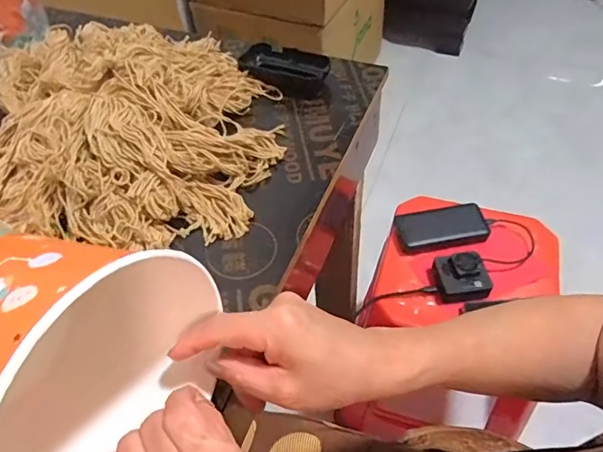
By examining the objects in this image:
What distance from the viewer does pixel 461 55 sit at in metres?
2.075

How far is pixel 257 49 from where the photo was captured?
22.58 inches

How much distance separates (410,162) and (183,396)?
1.451 metres

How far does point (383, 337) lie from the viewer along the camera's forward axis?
32.4cm

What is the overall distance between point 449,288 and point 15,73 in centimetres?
66.5

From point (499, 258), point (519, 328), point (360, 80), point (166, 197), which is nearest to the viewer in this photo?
point (519, 328)

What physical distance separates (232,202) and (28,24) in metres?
0.418

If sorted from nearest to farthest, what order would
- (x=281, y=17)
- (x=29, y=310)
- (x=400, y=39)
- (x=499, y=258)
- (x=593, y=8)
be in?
(x=29, y=310) → (x=499, y=258) → (x=281, y=17) → (x=400, y=39) → (x=593, y=8)

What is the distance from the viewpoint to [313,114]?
53.0 cm

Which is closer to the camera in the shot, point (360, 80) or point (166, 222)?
point (166, 222)

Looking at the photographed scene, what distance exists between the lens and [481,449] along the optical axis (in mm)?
615

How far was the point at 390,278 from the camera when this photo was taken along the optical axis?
78.4cm

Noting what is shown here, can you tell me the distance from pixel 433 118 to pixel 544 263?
98.4 cm

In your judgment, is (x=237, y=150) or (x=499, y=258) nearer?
(x=237, y=150)

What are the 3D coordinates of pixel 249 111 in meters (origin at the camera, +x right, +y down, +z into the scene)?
(-0.059, -0.132, 0.538)

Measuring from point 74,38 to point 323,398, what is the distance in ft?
1.756

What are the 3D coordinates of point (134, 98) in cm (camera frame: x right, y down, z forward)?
(-16.6, -12.7, 46.6)

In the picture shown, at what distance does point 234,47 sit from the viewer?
0.612 meters

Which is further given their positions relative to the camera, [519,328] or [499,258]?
[499,258]

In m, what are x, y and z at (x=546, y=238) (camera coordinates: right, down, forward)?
(0.432, 0.022, 0.826)

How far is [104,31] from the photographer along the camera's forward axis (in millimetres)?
572

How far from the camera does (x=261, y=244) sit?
42.0 centimetres

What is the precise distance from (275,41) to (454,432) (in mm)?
1157
